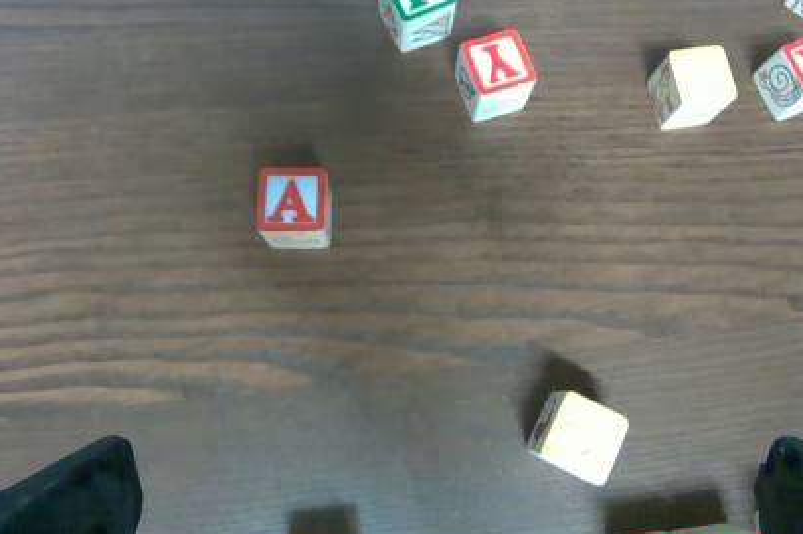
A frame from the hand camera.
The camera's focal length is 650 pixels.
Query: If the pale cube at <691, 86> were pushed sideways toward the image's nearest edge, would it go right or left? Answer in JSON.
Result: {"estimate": "right"}
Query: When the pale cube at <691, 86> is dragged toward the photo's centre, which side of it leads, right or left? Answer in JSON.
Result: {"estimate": "left"}
